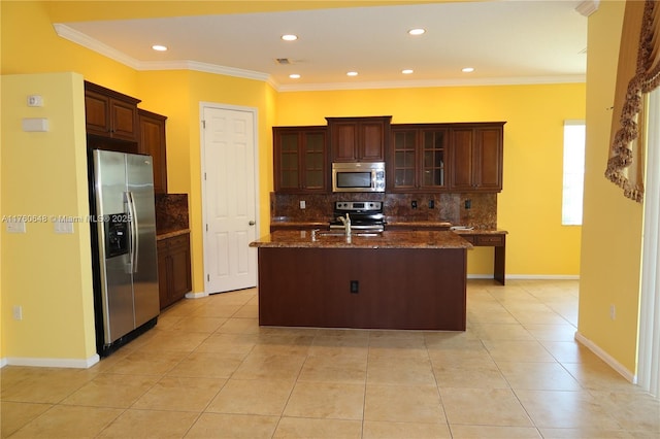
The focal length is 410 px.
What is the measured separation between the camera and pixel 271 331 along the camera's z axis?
419 cm

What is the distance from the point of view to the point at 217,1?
3.80m

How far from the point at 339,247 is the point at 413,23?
2.33 m

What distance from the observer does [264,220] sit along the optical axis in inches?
239

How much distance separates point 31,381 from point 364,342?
2.73 metres

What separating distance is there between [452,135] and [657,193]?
3474mm

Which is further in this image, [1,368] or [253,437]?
[1,368]

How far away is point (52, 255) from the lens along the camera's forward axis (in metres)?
3.36

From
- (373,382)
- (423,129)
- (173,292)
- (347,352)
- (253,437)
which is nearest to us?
(253,437)

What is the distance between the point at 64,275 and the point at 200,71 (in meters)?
3.17

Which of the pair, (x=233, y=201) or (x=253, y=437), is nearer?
(x=253, y=437)

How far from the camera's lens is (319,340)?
12.8ft

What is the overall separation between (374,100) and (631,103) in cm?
416

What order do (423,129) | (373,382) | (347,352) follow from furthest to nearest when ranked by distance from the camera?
(423,129), (347,352), (373,382)

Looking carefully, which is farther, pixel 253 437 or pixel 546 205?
pixel 546 205

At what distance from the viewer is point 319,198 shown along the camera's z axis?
6.65 metres

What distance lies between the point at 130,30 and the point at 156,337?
3136 millimetres

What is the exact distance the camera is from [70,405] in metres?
2.82

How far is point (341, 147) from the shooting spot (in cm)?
623

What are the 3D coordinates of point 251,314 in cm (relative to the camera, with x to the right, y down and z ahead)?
(-91, 110, 473)

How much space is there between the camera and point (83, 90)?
3354mm

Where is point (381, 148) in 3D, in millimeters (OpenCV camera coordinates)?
(769, -1064, 6160)

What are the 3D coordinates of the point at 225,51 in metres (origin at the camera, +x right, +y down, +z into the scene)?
(-1.24, -2.00, 4.84)
